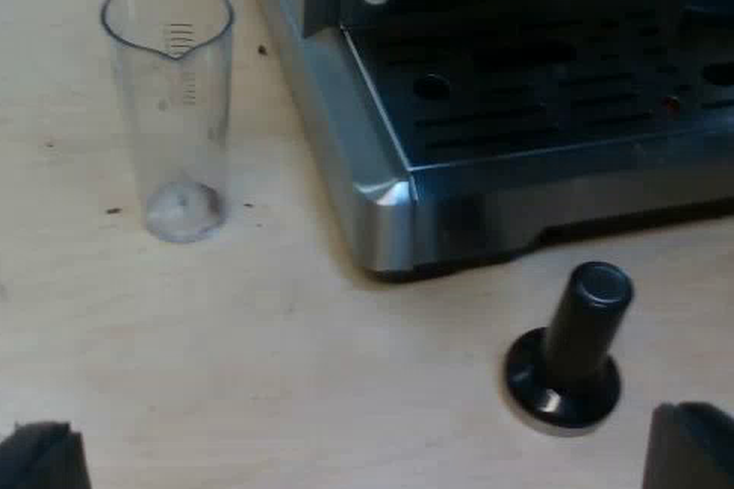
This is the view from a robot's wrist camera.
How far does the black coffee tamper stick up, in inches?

2.7

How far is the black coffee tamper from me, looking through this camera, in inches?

14.8

